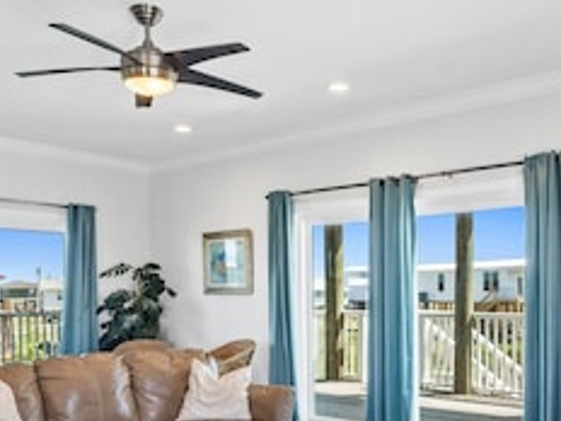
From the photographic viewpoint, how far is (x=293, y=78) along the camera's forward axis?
14.5ft

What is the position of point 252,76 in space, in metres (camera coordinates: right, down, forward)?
(-0.15, -0.84, 4.40)

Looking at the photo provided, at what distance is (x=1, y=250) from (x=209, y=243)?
6.15 ft

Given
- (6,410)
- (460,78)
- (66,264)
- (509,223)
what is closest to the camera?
(6,410)

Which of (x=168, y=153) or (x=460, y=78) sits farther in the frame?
(x=168, y=153)

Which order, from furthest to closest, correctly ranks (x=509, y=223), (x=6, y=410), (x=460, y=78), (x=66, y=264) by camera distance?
(x=66, y=264) > (x=509, y=223) > (x=460, y=78) > (x=6, y=410)

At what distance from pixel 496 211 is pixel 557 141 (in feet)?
3.54

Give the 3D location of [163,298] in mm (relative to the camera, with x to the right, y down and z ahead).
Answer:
(-1197, 983, 6936)

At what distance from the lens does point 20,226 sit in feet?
20.6

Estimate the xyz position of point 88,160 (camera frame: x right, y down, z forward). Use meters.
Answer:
(-1.84, -0.43, 6.75)

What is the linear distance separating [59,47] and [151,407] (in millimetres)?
2142

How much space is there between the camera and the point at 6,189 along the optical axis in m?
6.14

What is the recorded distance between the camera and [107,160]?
270 inches

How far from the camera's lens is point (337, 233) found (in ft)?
22.1

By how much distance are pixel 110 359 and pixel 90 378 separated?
24 centimetres

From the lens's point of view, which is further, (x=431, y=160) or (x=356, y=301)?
(x=356, y=301)

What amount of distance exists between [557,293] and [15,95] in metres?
3.95

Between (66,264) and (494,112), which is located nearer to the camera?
(494,112)

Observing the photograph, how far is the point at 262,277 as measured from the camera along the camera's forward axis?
6.07 metres

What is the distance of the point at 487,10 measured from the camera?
330 cm

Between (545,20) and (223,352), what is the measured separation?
3.16 meters

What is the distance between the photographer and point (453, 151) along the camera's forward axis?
4.73 metres

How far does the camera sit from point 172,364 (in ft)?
13.5
